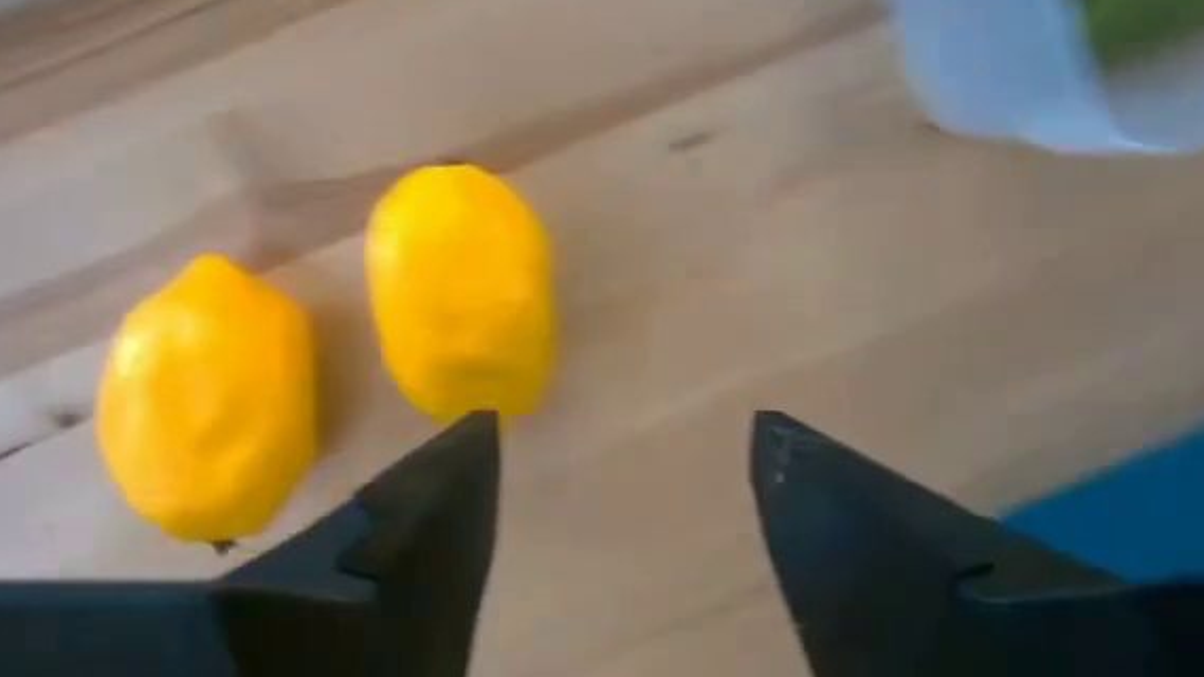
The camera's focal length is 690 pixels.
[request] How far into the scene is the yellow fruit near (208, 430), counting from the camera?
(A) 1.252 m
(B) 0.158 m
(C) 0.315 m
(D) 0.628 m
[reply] B
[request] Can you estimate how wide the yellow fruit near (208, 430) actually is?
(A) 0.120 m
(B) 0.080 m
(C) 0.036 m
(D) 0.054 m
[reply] D
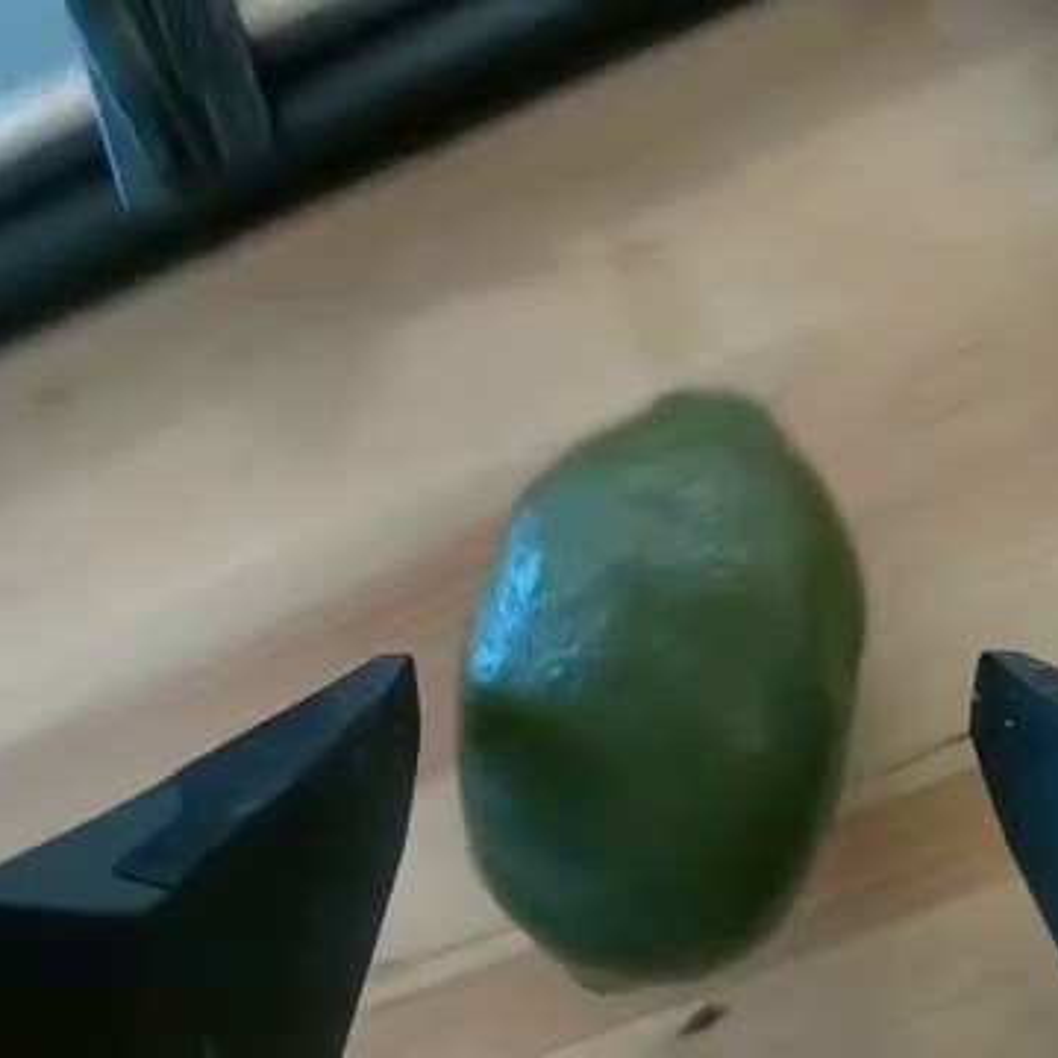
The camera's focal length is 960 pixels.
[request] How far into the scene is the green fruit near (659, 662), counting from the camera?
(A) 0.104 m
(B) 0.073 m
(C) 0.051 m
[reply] A
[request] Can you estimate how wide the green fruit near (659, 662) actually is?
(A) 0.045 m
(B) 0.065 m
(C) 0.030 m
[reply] A
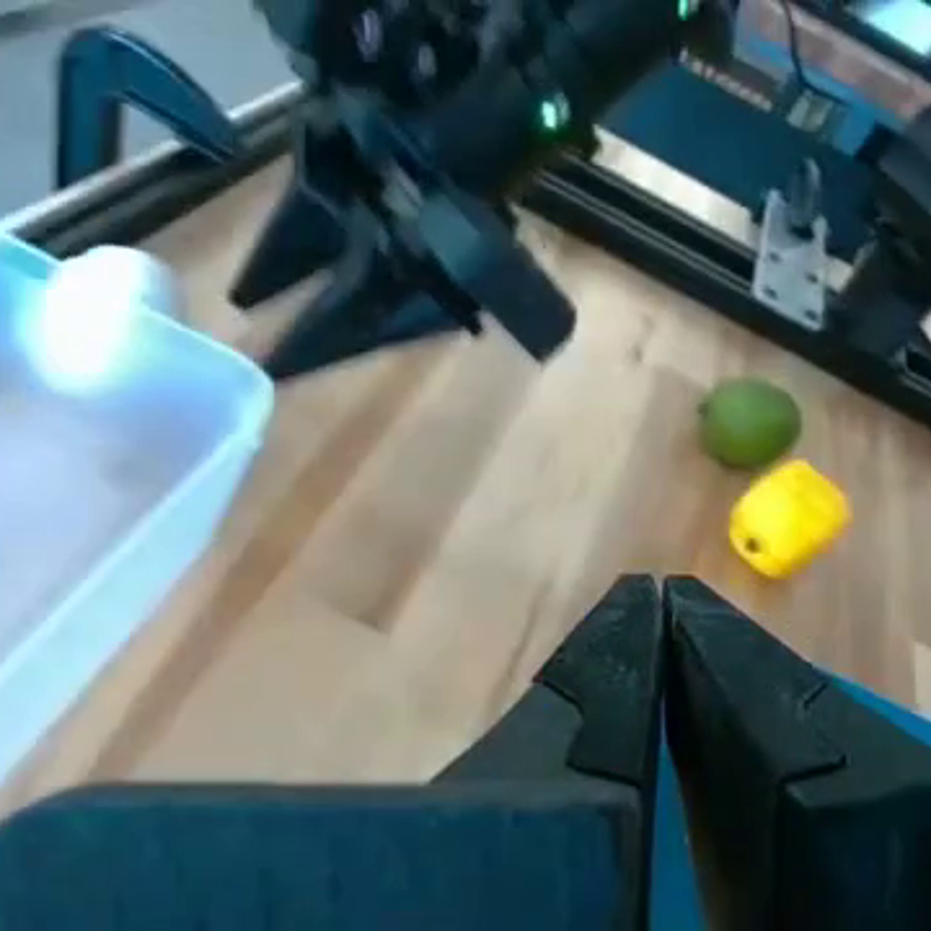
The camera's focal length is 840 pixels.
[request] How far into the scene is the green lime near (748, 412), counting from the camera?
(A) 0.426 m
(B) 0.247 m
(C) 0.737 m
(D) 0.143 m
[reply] A
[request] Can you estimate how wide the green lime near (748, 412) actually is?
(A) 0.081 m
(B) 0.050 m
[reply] B
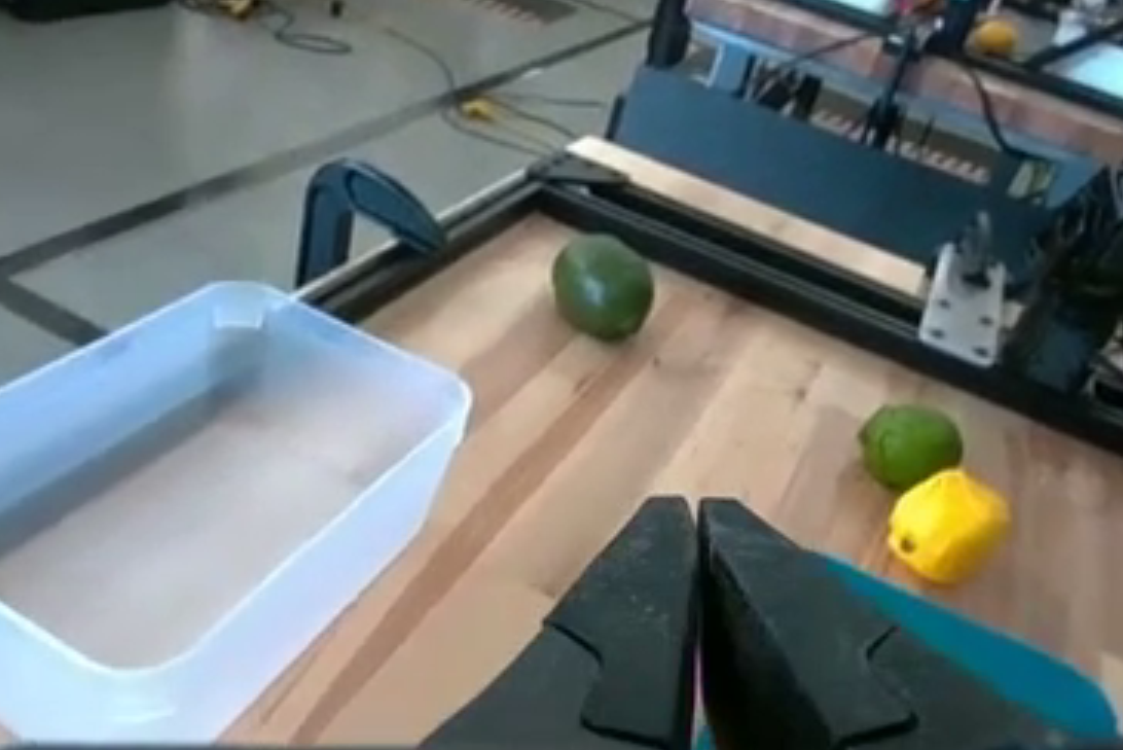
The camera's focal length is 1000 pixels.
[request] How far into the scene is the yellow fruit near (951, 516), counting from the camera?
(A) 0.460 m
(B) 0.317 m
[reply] A
